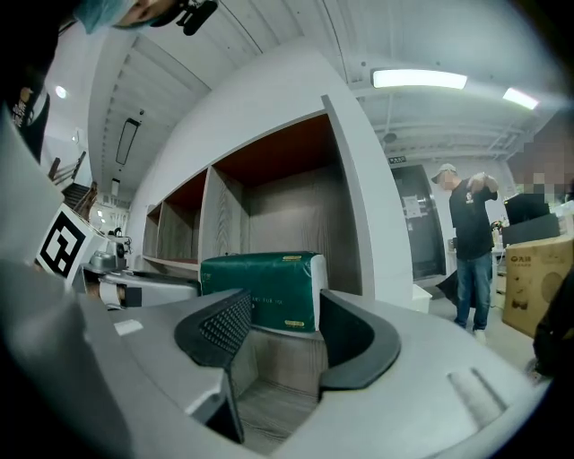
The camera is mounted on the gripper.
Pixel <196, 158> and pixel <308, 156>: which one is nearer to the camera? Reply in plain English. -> Looks like pixel <308, 156>.
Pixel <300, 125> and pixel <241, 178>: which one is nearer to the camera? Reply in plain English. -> Looks like pixel <300, 125>.
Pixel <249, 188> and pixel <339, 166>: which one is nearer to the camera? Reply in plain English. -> Looks like pixel <339, 166>.
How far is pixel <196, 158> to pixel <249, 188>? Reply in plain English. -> About 49.7 centimetres apart.
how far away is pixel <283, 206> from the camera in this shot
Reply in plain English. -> The depth is 31.1 centimetres.
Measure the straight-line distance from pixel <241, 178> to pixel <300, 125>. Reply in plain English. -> Best guess: 19.5 centimetres.
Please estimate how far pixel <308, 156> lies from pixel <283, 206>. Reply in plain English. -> 12.3 centimetres or so.
